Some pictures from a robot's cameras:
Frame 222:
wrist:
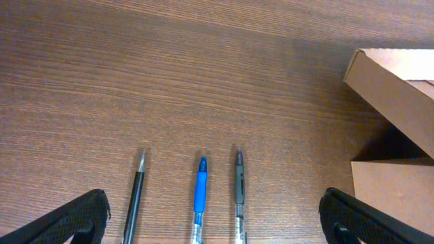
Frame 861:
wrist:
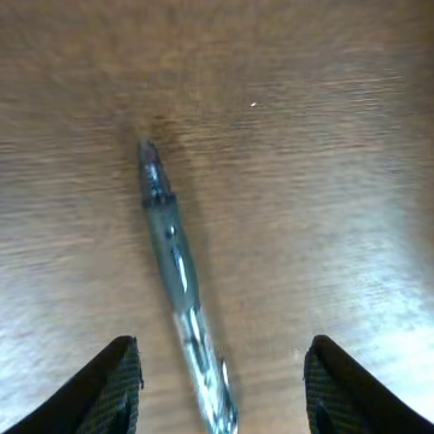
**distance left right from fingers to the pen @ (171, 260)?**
Left by 0.7 in

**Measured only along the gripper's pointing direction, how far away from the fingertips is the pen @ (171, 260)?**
Approximately 1.5 in

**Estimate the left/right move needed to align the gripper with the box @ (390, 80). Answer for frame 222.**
Right by 6.5 in

